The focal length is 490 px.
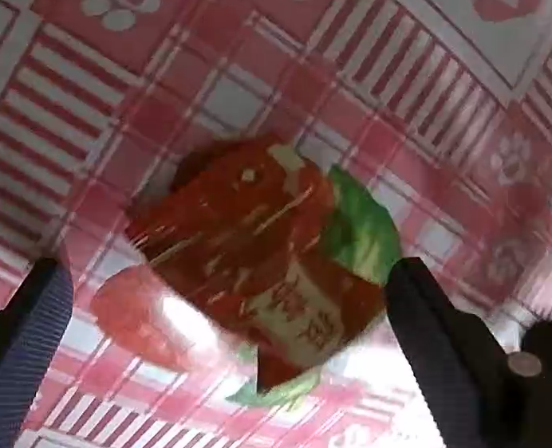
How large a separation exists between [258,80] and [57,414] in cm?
12.3

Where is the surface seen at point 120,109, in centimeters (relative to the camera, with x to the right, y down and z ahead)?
(-3.5, -2.6, 10.6)

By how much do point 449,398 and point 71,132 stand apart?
0.321 ft

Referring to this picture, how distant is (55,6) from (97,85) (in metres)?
0.021

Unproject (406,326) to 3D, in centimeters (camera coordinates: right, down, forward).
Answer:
(2.9, 2.4, 10.6)

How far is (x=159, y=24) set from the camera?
0.327 feet

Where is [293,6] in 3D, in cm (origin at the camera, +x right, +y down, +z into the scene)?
(0.5, -5.0, 10.6)

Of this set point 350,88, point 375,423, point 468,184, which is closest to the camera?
point 350,88

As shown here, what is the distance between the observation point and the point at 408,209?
0.466 feet

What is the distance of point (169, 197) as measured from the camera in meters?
0.113

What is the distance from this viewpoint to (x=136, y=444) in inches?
6.22

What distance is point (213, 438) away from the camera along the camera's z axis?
16.5 centimetres

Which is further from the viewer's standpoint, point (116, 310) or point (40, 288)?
point (116, 310)

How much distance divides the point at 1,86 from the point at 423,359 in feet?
0.358

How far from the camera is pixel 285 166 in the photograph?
0.376 feet

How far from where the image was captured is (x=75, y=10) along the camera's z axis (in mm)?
93

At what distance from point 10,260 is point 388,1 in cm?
11.7

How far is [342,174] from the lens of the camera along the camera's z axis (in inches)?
5.03

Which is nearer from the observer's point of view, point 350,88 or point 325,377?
point 350,88

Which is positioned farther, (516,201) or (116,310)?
(516,201)

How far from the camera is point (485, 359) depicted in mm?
80

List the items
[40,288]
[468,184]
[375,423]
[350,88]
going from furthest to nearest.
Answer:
[375,423] → [468,184] → [350,88] → [40,288]

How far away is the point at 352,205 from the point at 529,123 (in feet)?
0.227
